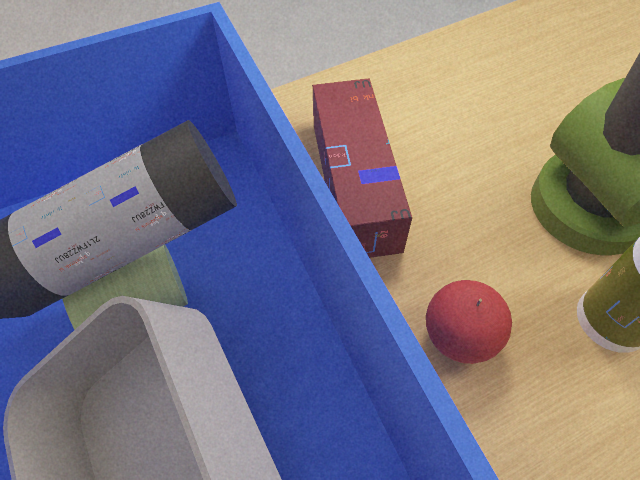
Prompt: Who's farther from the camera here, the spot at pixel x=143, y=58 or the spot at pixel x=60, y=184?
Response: The spot at pixel x=60, y=184.

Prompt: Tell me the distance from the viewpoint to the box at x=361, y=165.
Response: 52.1 cm.

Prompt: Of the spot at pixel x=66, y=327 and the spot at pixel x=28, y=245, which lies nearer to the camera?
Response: The spot at pixel x=28, y=245.

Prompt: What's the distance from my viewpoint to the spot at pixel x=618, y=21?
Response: 75.5 cm.

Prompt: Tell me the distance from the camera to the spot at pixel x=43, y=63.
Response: 46.9 cm.

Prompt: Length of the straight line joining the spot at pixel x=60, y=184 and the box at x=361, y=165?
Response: 35.5 cm.

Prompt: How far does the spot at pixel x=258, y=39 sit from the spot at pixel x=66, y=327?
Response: 154.9 cm.

